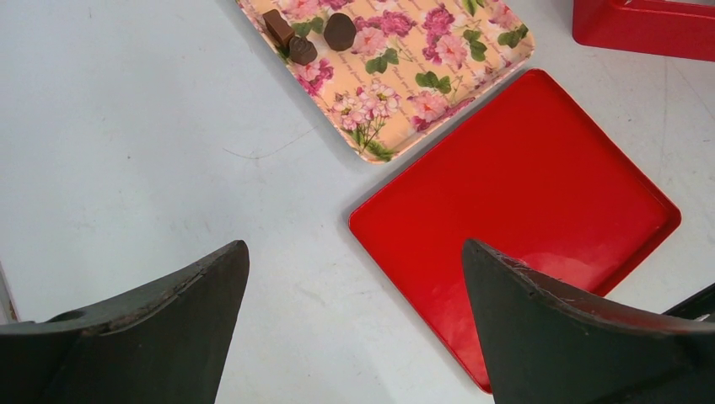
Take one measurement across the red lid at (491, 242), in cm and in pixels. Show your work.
Physical span ~ 24.9 cm
Edges: (414, 306), (612, 143)
Apparent span = sqrt((612 - 414)**2 + (306 - 143)**2) = 256 px
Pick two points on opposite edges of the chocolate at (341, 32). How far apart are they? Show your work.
Physical span ~ 3.0 cm
Edges: (325, 27), (354, 37)
Apparent span = sqrt((354 - 325)**2 + (37 - 27)**2) = 31 px
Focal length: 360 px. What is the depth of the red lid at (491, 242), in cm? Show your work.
Depth = focal length * physical span / apparent span = 360 * 24.9 / 256 = 35.0 cm
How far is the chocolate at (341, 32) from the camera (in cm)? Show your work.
Depth = focal length * physical span / apparent span = 360 * 3.0 / 31 = 34.8 cm
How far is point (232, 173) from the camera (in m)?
0.35
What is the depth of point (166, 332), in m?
0.09
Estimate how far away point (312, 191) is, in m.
0.34
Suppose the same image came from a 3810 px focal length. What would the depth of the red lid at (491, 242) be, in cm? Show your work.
Depth = focal length * physical span / apparent span = 3810 * 24.9 / 256 = 370.6 cm
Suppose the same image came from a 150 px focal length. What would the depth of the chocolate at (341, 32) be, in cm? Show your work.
Depth = focal length * physical span / apparent span = 150 * 3.0 / 31 = 14.5 cm
